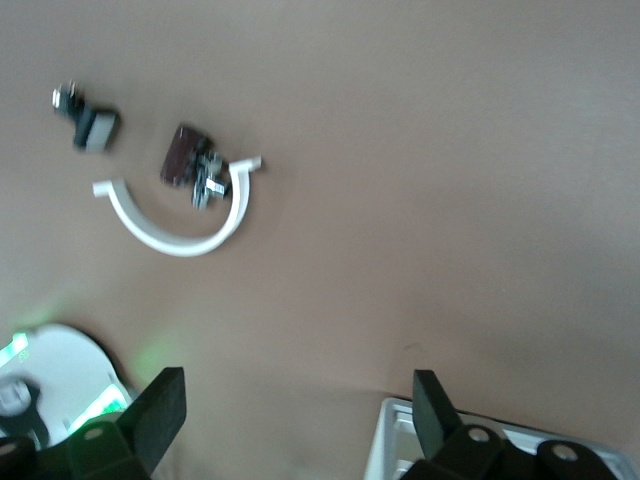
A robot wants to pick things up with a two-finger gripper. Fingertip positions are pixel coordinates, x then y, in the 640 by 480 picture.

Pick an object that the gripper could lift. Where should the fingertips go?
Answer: [[184, 198], [203, 123]]

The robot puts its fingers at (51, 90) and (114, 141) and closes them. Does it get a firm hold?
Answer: Yes

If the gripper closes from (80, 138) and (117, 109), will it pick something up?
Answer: Yes

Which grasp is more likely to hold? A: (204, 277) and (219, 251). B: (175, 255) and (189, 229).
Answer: B

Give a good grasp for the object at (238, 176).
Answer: [[194, 230], [202, 257]]

